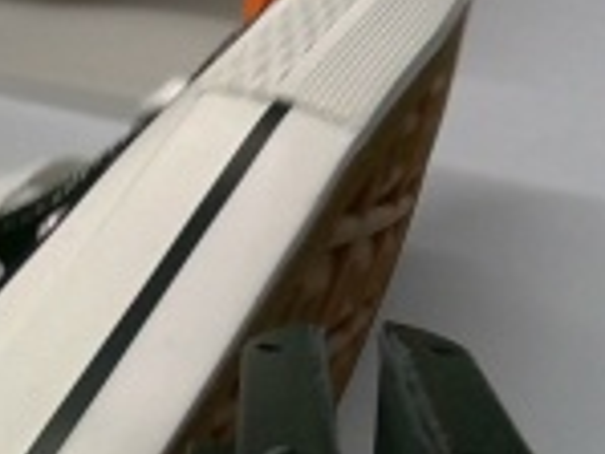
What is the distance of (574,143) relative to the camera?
0.849 ft

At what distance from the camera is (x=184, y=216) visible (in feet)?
0.438

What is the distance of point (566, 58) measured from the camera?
0.297 m

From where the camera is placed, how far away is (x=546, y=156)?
0.256m

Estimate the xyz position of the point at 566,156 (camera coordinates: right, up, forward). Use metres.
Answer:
(0.074, 0.019, 0.255)

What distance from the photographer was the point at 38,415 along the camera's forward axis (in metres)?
0.096

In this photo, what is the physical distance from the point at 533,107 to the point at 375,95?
12.7 centimetres

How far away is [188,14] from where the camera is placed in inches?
13.81

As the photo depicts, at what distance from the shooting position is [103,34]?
0.354m

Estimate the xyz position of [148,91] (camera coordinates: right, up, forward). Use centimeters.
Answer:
(-5.3, 4.6, 30.7)

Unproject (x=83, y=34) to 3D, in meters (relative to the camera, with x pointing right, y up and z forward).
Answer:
(-0.088, 0.076, 0.358)

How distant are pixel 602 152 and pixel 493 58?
2.57 inches

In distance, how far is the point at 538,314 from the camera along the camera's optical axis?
0.209 meters

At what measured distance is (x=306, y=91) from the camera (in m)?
0.164
